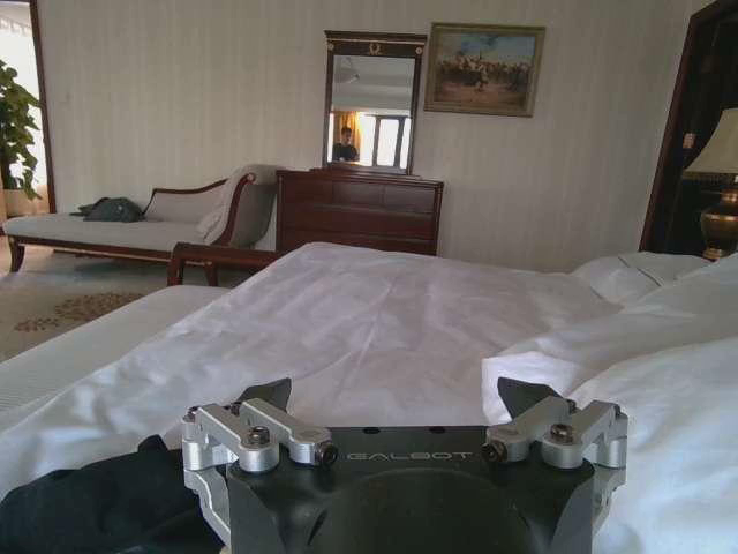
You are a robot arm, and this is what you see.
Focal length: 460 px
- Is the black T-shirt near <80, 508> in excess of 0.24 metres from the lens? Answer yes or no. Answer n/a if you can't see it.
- Yes.
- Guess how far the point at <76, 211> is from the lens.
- It's roughly 3.56 metres from the lens.
